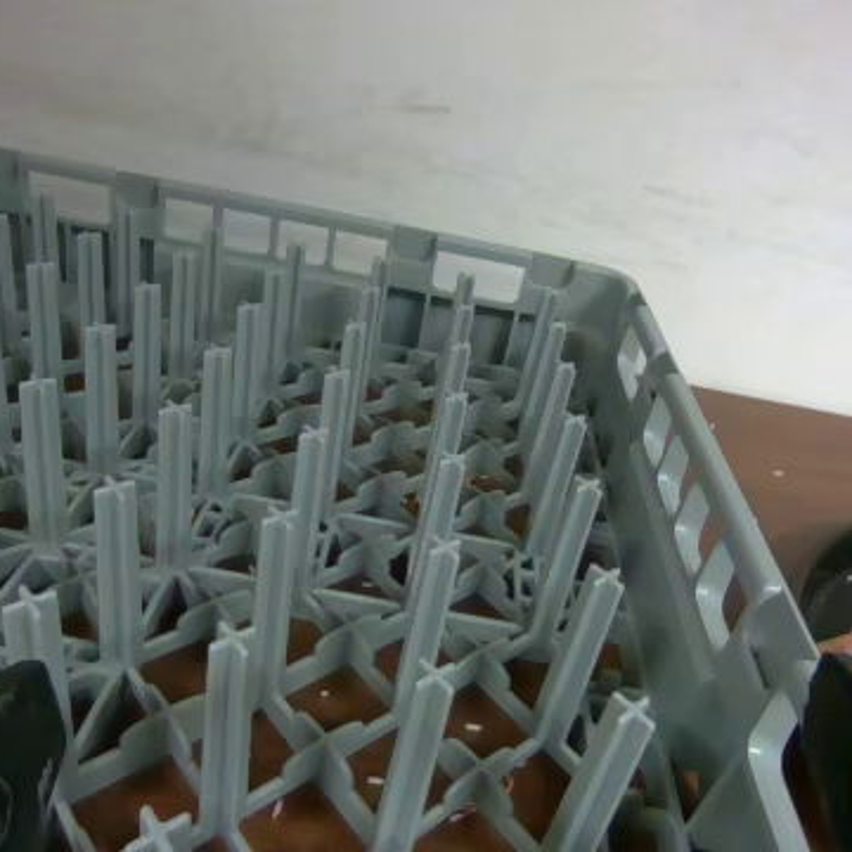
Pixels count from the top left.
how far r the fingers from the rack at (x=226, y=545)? about 0.266 m
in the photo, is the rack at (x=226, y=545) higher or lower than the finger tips higher
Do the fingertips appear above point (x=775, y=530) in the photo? no
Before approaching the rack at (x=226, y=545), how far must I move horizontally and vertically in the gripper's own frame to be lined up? 0.095 m to the left and 0.126 m down
